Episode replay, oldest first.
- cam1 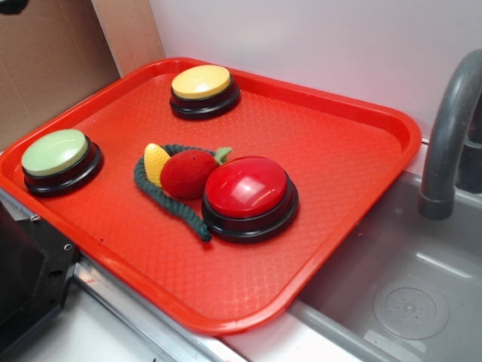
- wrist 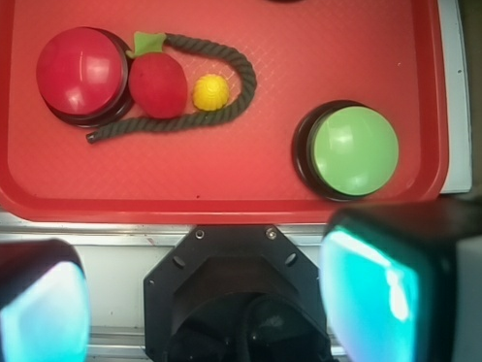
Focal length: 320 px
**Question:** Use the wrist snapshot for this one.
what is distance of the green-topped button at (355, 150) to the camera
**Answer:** 24.8 cm

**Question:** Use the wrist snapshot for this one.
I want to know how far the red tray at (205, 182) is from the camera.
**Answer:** 28.1 cm

